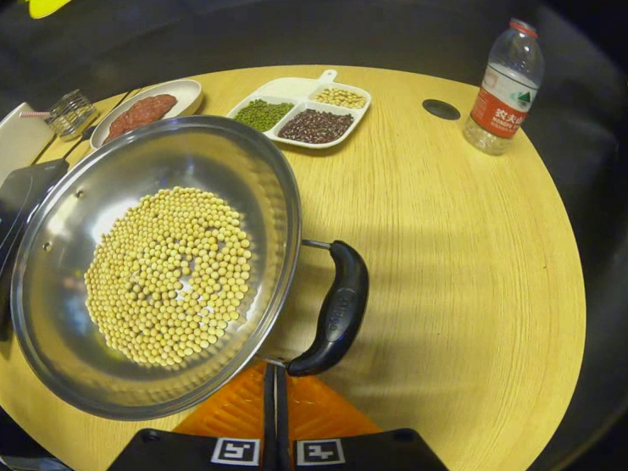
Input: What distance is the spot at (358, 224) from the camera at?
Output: 22.5 centimeters
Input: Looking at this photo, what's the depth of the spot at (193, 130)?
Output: 20.6 centimeters
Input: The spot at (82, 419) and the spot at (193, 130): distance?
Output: 33.4 centimeters
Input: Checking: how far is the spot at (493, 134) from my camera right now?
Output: 23.9 centimeters
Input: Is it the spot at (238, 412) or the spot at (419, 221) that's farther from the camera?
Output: the spot at (419, 221)
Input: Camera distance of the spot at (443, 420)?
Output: 13.5 centimeters
